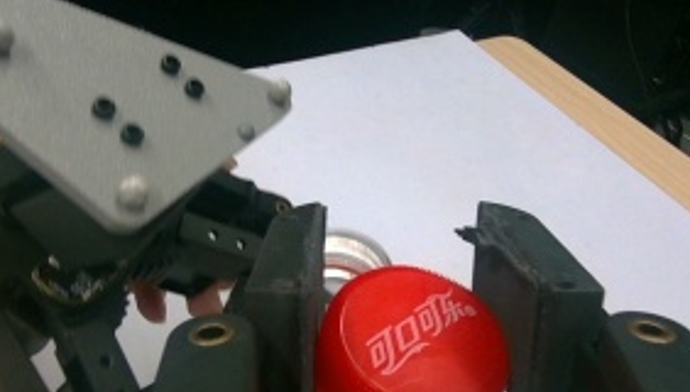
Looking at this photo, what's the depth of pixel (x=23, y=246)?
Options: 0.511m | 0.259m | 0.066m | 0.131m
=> 0.131m
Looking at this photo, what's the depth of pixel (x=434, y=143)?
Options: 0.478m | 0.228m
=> 0.478m
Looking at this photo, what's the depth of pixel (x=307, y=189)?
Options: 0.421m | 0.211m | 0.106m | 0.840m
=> 0.421m
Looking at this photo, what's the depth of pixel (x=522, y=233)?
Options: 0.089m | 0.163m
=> 0.089m
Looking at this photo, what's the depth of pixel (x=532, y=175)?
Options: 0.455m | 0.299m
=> 0.455m
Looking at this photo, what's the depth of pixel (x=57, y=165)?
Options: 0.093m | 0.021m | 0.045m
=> 0.093m
